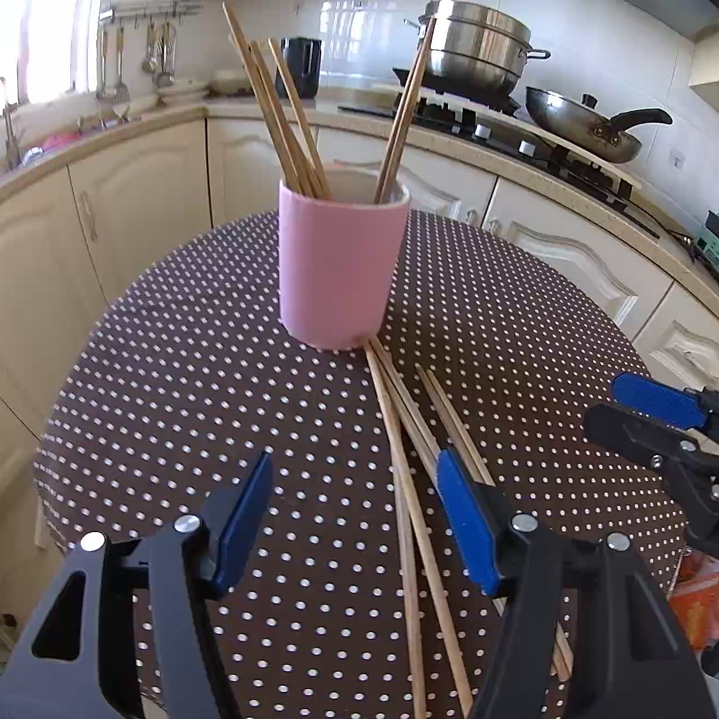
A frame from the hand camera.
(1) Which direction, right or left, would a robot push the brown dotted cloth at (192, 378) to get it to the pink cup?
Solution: right
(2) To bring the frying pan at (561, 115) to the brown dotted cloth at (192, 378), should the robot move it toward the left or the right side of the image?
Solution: left
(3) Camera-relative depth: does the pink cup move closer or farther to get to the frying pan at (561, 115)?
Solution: farther
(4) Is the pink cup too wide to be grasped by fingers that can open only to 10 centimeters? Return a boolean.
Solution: false
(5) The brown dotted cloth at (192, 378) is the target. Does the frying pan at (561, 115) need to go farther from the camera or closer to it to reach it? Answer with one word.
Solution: closer
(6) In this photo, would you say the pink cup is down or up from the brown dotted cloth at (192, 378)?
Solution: up
